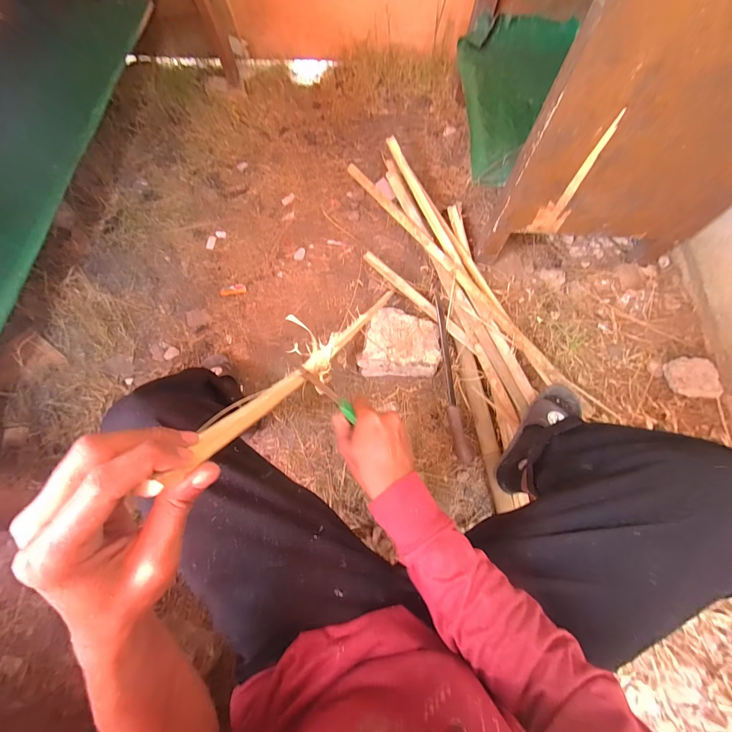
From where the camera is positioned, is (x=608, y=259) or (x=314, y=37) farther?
(x=314, y=37)

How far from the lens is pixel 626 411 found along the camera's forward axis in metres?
0.839

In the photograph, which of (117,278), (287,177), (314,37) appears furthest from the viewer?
(314,37)

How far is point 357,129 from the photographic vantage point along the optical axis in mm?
1282

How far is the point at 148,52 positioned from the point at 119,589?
2.004 m

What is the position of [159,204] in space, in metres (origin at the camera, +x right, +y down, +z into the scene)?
(-0.693, -0.542, 1.149)

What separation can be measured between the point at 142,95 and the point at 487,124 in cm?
129.9

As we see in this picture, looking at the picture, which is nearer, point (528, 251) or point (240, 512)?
point (240, 512)

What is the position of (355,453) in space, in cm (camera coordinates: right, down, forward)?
(-1.1, 9.3, 36.3)

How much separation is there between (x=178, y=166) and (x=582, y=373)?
57.34 inches

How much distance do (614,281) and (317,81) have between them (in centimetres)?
142.1

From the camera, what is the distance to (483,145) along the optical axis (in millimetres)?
911

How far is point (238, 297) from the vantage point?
1028mm

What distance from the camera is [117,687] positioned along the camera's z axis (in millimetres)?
208

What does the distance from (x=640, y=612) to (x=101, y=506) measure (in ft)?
1.372

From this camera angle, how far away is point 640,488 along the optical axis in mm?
318

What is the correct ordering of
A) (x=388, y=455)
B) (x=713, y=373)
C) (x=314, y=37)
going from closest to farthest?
(x=388, y=455)
(x=713, y=373)
(x=314, y=37)

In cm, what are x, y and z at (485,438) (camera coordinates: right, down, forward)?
(27.8, 16.9, 79.9)

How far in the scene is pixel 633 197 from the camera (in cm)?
80.4

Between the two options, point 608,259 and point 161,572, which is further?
point 608,259

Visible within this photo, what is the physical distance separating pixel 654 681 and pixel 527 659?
646 millimetres

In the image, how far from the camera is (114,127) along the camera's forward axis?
125.7cm

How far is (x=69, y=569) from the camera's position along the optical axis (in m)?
0.161
